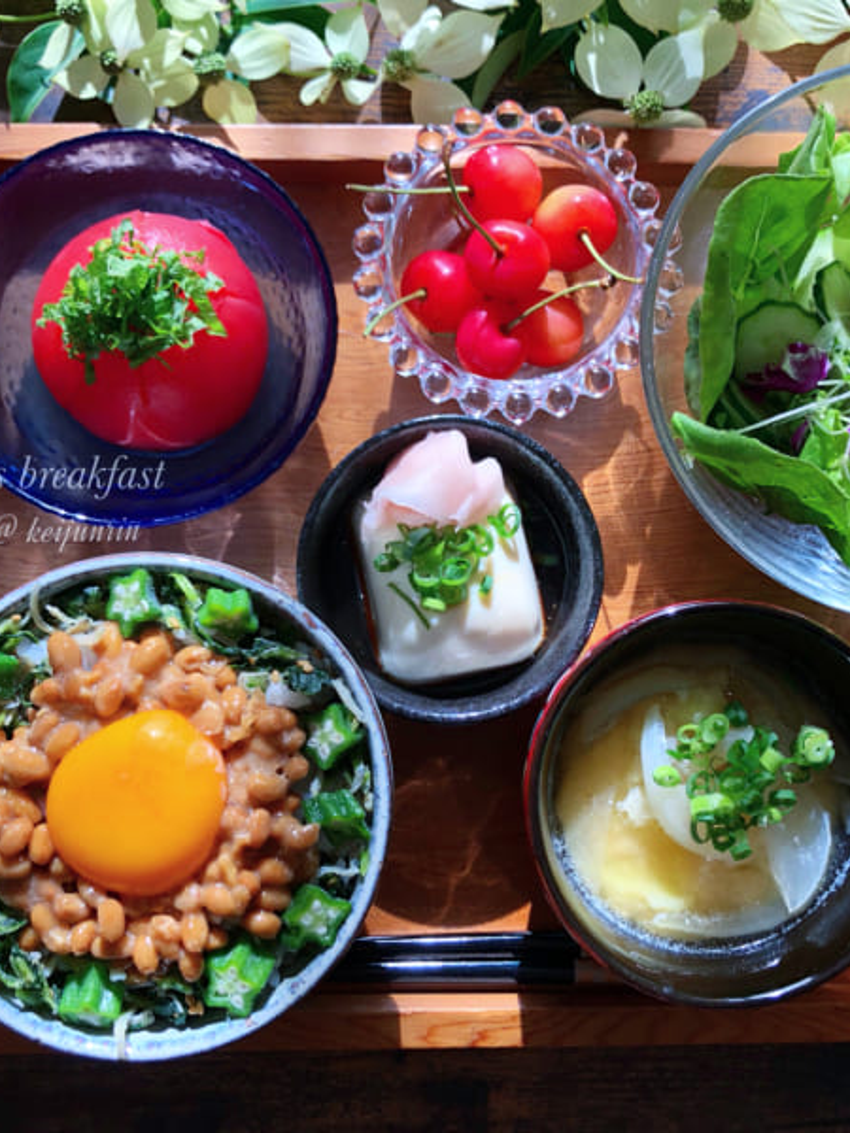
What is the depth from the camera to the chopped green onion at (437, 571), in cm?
38.0
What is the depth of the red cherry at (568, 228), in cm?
39.5
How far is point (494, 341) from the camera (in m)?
0.392
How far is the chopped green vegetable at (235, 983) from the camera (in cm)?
34.0
